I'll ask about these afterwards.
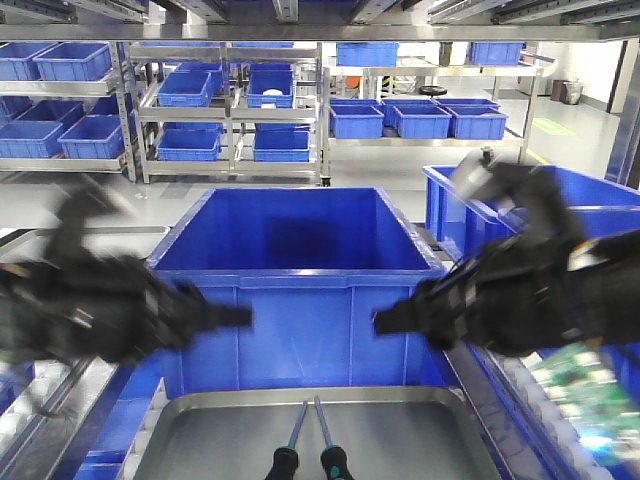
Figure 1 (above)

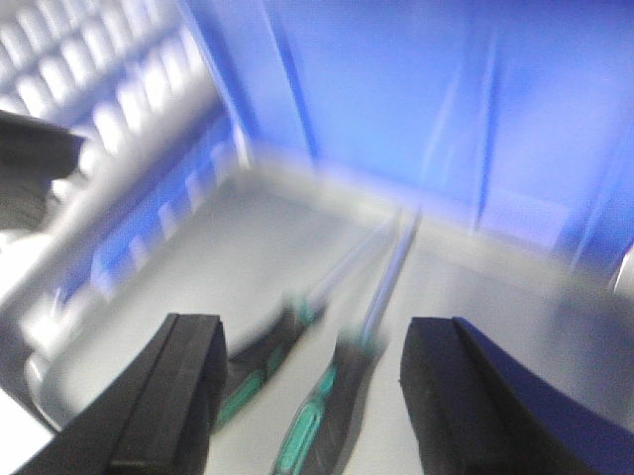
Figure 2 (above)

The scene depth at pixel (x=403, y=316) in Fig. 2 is 343 mm.
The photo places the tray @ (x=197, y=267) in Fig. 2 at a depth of 407 mm.
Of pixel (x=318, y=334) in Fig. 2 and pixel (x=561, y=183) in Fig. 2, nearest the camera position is pixel (x=561, y=183) in Fig. 2.
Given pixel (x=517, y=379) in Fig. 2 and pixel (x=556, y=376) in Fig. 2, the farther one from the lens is pixel (x=556, y=376) in Fig. 2.
